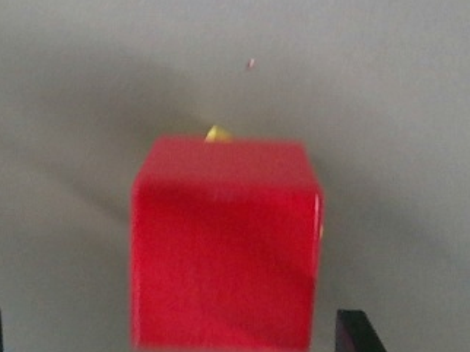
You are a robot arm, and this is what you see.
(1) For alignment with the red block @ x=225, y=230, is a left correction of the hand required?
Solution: no
